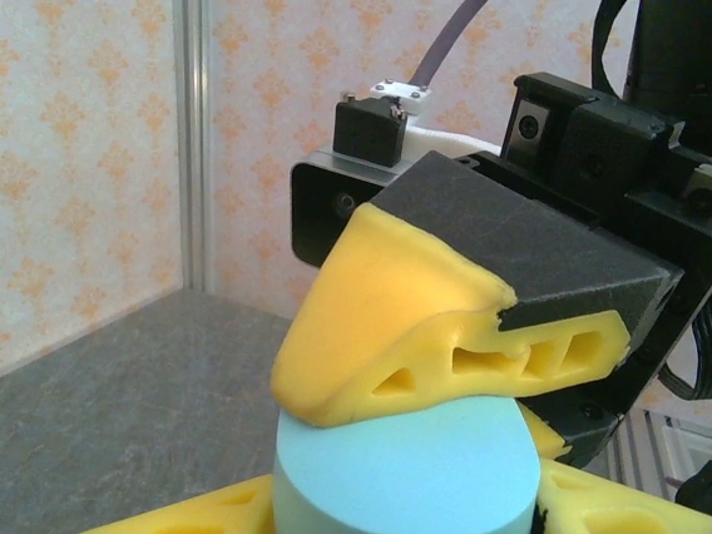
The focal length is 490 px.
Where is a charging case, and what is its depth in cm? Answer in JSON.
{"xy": [401, 483], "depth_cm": 6.7}
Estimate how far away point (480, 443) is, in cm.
7.6
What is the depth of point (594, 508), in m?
0.071
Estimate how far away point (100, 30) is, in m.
0.602
